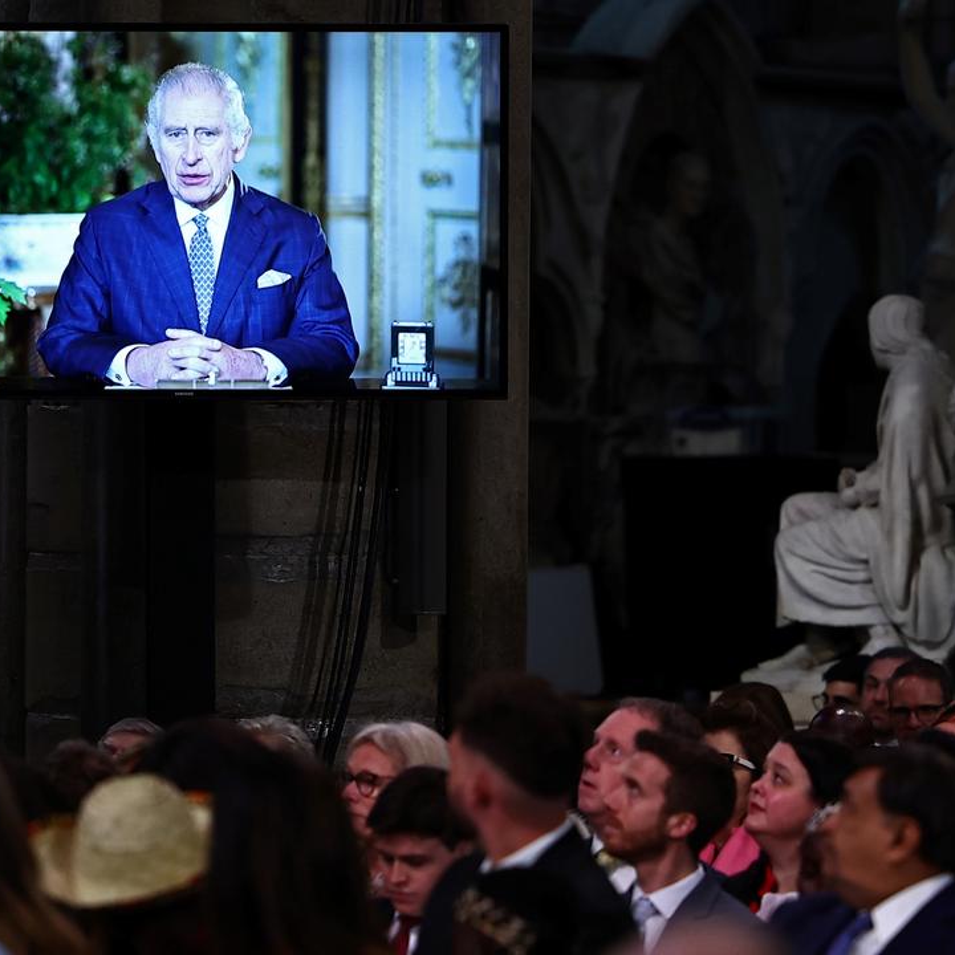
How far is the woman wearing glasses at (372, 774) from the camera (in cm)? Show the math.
Endpoints: (352, 820), (446, 741)
True span ≈ 21.0 cm
Apparent span = sqrt((446 - 352)^2 + (820 - 741)^2) = 123 px
Focal length ≈ 5980 px
Distance = focal length * true span / apparent span = 5980 * 21.0 / 123 = 1021.0 cm
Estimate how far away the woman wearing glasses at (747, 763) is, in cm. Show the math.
Endpoints: (735, 703), (739, 877)
True span ≈ 33.5 cm
Apparent span = sqrt((739 - 735)^2 + (877 - 703)^2) = 174 px
Distance = focal length * true span / apparent span = 5980 * 33.5 / 174 = 1151.3 cm
